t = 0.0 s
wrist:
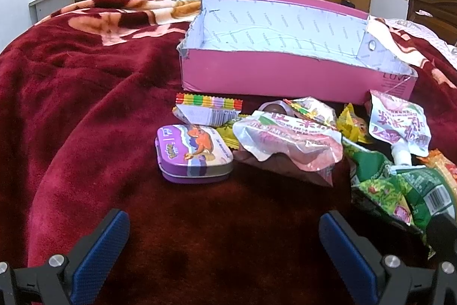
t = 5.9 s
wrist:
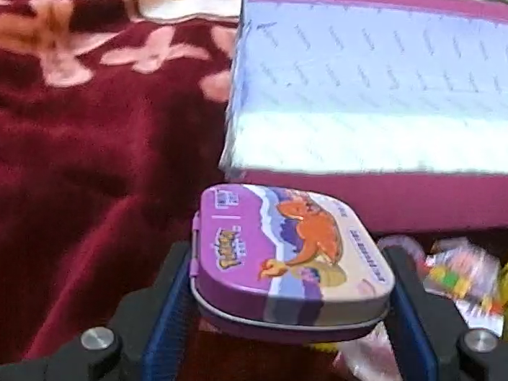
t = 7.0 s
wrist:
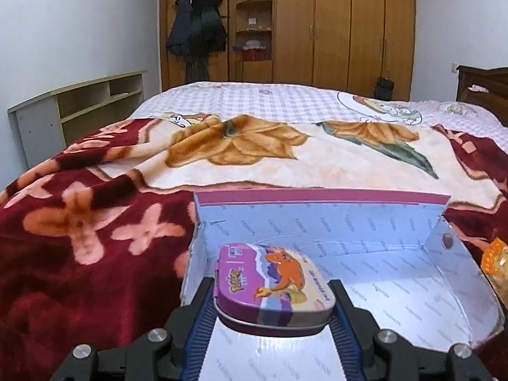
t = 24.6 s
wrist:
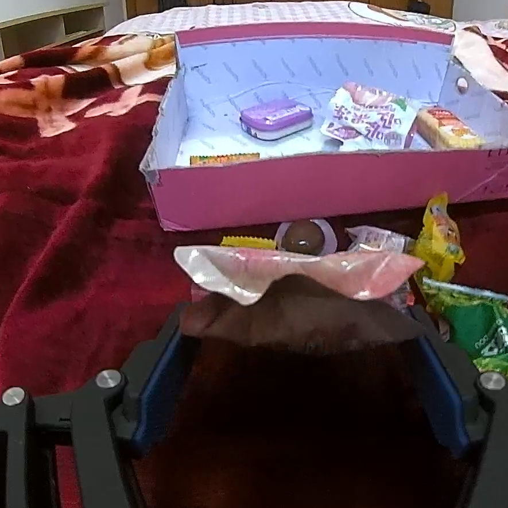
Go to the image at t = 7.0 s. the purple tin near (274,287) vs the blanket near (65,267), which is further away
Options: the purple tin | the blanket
the blanket
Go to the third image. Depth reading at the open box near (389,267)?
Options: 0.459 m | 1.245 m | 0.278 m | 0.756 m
0.278 m
